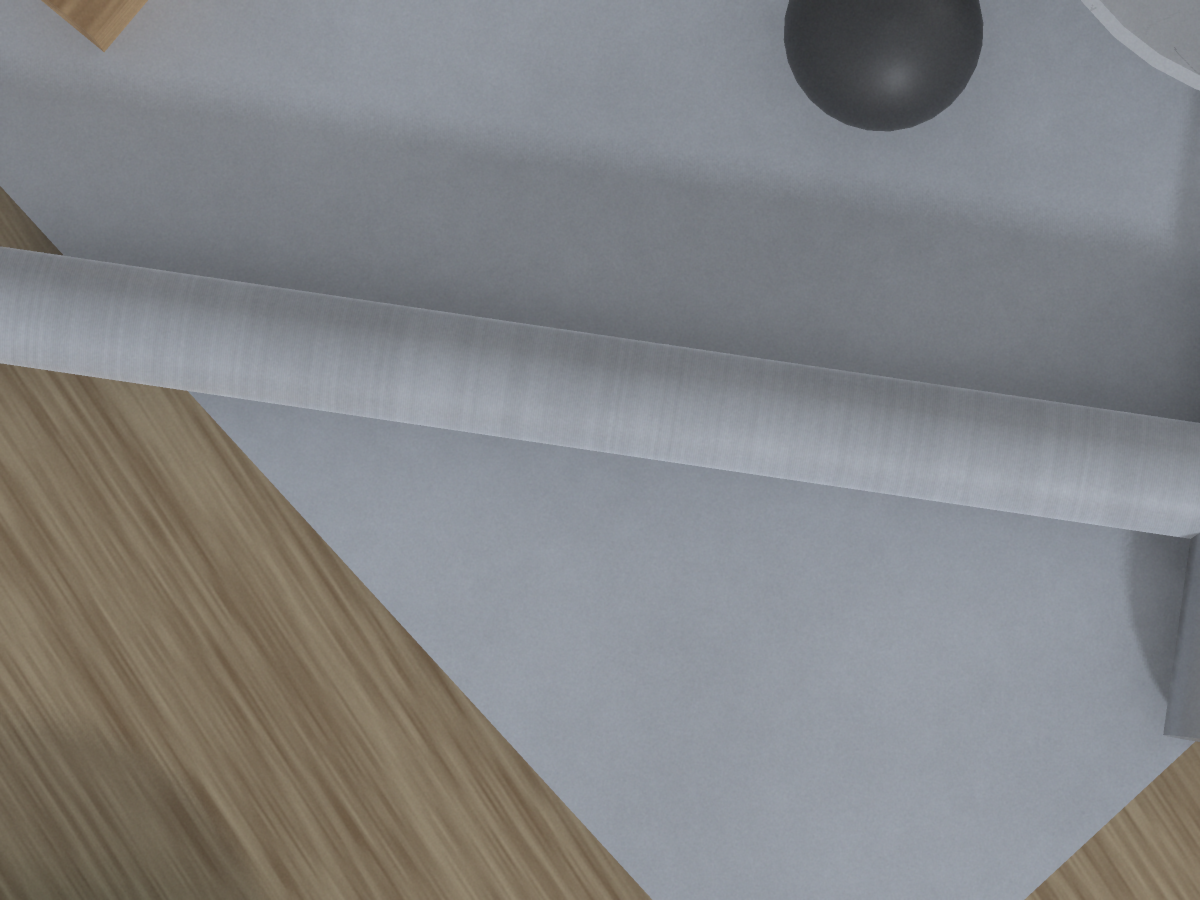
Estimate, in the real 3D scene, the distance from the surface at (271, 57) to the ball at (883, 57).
The vector from the surface at (271, 57) to the ball at (883, 57) has a length of 0.138 meters.
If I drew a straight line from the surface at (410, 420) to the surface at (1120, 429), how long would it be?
Measured in 3D, the distance from the surface at (410, 420) to the surface at (1120, 429) is 0.152 meters.
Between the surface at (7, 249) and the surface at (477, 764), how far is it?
The 3D distance between the surface at (477, 764) and the surface at (7, 249) comes to 0.151 meters.
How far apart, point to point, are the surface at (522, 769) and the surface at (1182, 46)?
The distance separating the surface at (522, 769) and the surface at (1182, 46) is roughly 0.211 meters.
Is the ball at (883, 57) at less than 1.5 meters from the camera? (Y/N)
Y
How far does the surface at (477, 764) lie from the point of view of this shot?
Seen from the camera, the surface at (477, 764) lies at a depth of 1.056 meters.
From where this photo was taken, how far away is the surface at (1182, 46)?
The camera sees the surface at (1182, 46) at a depth of 1.042 meters.
